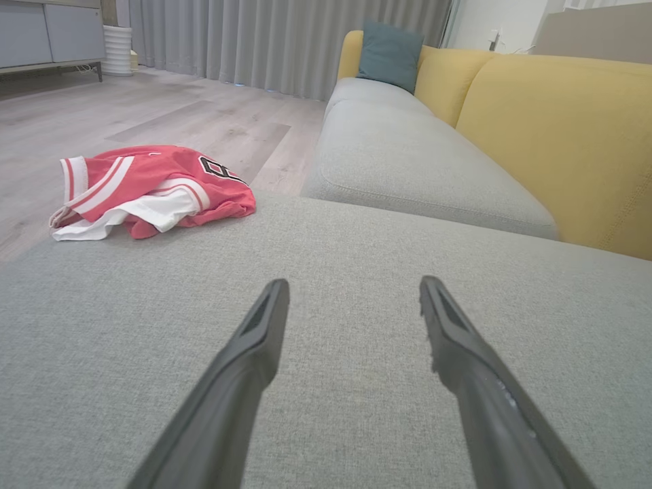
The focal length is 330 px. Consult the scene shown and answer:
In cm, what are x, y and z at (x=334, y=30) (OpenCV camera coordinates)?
(8.7, -212.8, 334.4)

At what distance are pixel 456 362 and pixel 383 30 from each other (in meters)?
3.00

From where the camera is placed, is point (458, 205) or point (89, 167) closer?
point (89, 167)

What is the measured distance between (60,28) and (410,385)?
2.99 meters

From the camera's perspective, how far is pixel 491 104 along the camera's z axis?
4.034 feet

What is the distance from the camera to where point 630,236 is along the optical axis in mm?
605

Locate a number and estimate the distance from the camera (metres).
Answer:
(212, 167), 0.428 metres

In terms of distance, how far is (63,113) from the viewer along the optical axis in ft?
6.06

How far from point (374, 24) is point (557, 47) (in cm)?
157.9

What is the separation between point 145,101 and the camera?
2348mm

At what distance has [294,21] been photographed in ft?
10.91

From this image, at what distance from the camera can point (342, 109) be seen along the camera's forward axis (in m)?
1.34

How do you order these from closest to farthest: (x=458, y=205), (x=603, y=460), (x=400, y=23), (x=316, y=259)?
(x=603, y=460) → (x=316, y=259) → (x=458, y=205) → (x=400, y=23)

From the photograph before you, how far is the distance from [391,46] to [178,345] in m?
2.84

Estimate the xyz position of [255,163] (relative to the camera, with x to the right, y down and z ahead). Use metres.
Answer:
(-0.343, -0.395, 1.669)

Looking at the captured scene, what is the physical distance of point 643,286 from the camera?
0.39 meters

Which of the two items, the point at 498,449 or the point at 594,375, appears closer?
the point at 498,449

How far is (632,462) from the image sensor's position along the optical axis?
0.629 feet
